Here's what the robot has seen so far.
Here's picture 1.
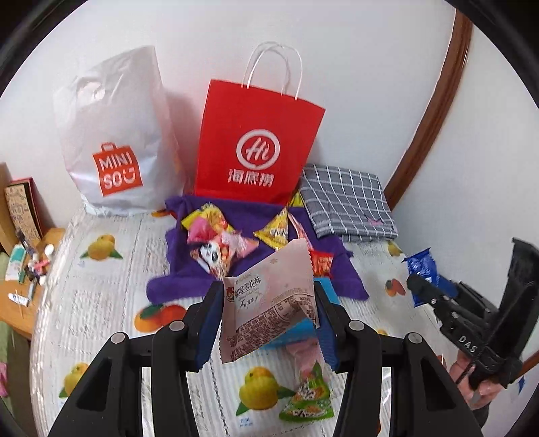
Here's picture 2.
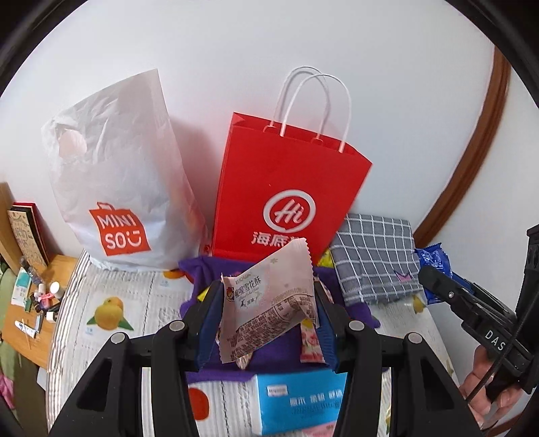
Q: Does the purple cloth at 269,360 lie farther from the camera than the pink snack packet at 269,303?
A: Yes
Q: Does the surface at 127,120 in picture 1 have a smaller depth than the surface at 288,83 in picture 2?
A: Yes
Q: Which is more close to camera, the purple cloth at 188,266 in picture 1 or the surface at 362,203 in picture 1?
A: The purple cloth at 188,266 in picture 1
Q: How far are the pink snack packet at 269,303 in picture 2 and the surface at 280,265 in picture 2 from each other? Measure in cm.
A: 2.3 cm
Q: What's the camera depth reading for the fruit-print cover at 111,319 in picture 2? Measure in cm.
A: 24.3 cm
